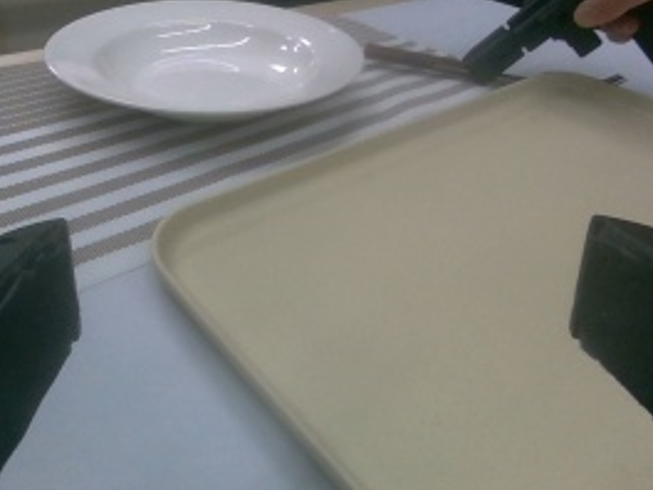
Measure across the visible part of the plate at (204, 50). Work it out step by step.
Physical size ≈ 20.7 cm
Edges: (45, 60), (364, 60)
Apparent size = 364 - 45 = 319 px
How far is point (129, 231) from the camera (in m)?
0.256
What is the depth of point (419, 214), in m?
0.274
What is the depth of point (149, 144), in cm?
32.3
